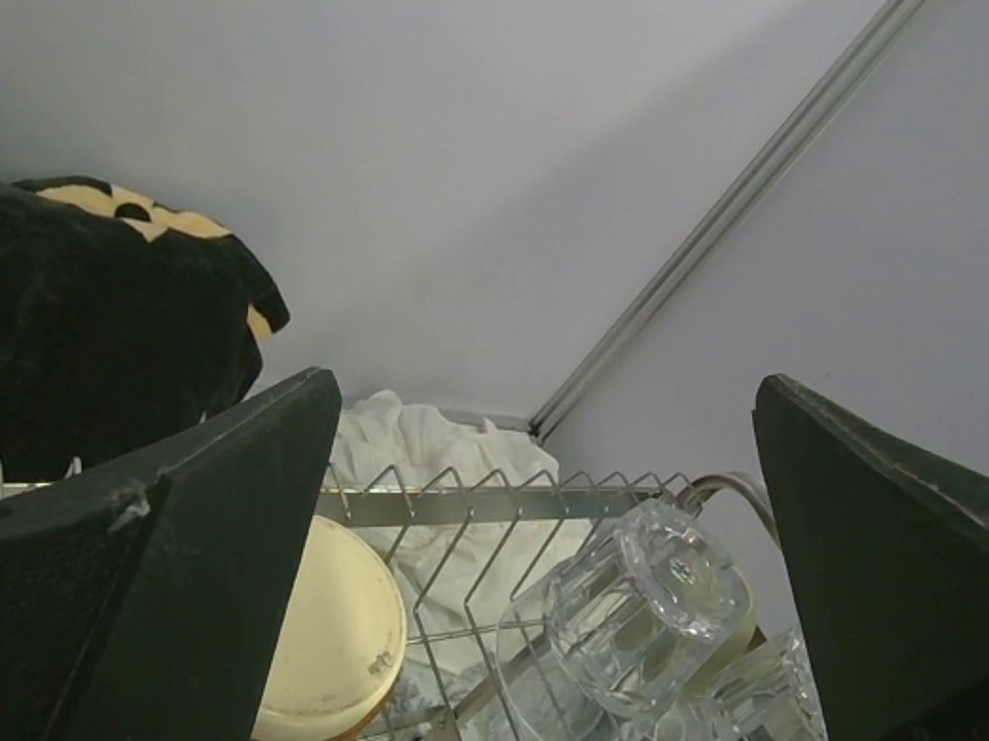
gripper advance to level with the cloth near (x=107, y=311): 21.1 centimetres
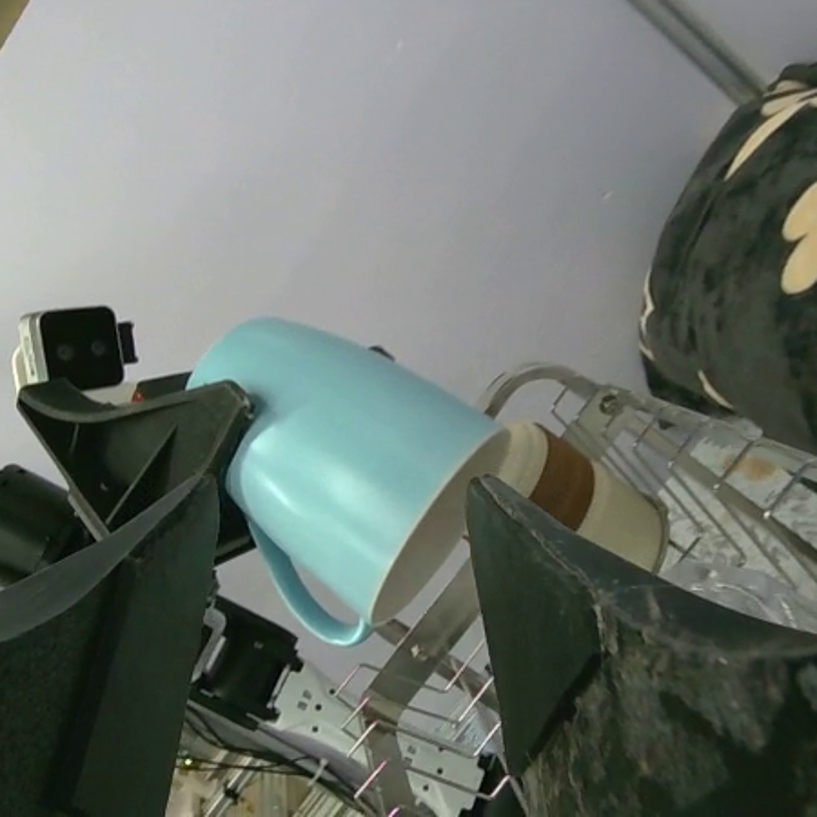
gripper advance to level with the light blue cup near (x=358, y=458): 4.3 centimetres
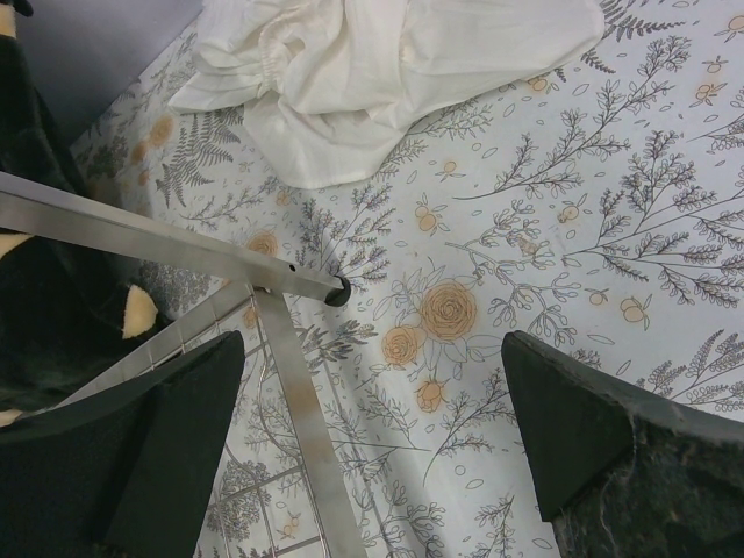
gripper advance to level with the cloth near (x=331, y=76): 25.8 centimetres
